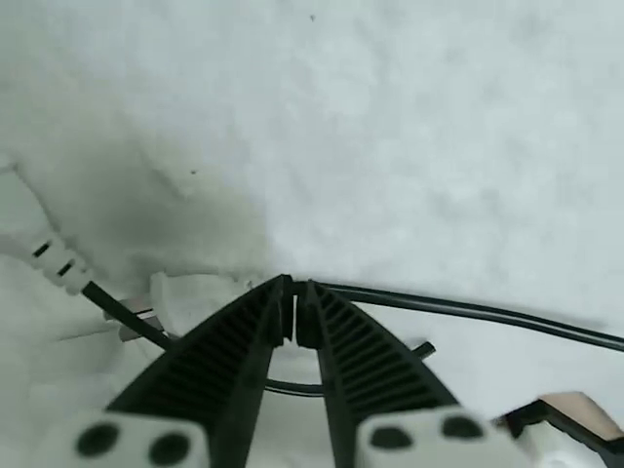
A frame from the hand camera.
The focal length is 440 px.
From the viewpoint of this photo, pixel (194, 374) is ninety-two millimetres away.
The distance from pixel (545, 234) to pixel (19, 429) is two hundred twenty millimetres.
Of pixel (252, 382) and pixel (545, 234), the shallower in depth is pixel (252, 382).
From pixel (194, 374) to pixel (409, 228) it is seventy-six millimetres.
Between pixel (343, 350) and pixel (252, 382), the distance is twenty-two millimetres.
